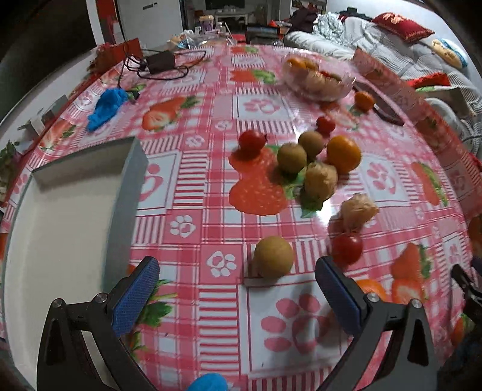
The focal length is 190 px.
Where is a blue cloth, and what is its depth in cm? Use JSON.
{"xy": [107, 106], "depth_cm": 23.1}
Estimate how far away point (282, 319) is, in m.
0.099
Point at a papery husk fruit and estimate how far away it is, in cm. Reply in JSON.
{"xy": [357, 210], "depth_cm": 11.3}
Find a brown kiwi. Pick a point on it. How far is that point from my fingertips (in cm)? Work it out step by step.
Where the fingertips would meet: at (236, 253), depth ≈ 13.1 cm
Brown kiwi: at (272, 256), depth ≈ 10.1 cm
Ahead = object depth - fingertip depth = 10.1 - 13.1 = -3.0 cm
Right of the fingertips ≈ 2.1 cm
Down from the fingertips ≈ -0.6 cm
Distance = sqrt(ahead^2 + right^2 + down^2) = sqrt((-3.0)^2 + 2.1^2 + (-0.6)^2) = 3.7 cm
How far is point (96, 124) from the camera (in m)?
0.212
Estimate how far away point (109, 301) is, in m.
0.061
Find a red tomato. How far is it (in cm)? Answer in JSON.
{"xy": [346, 249], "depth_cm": 10.6}
